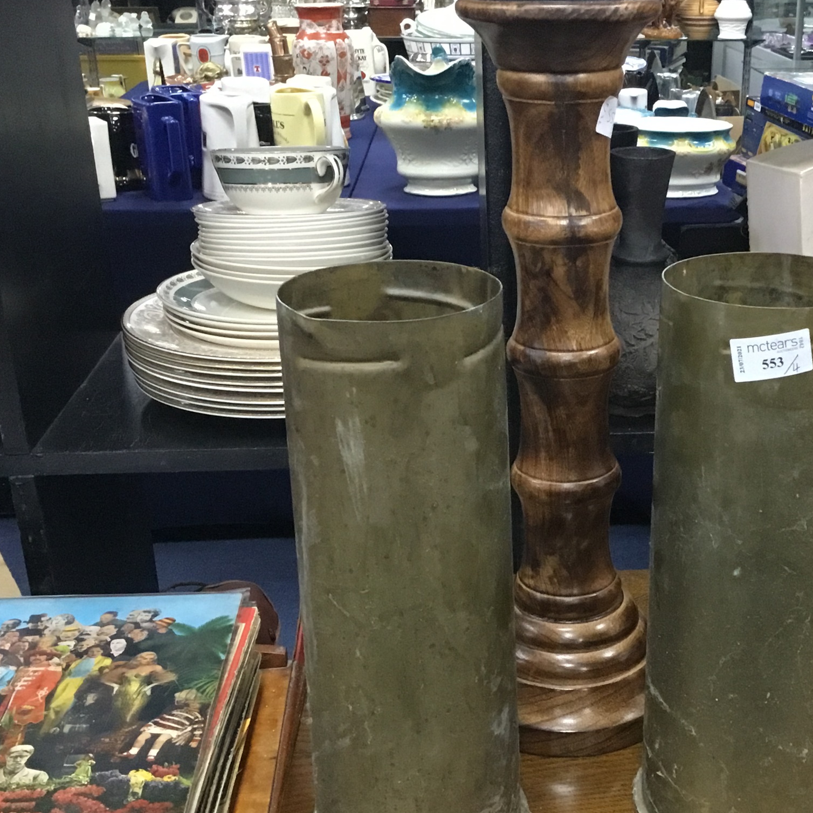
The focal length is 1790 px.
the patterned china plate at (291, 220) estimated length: 0.6 ft.
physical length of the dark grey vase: 0.7 ft.
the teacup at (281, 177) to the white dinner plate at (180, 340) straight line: 0.5 ft.
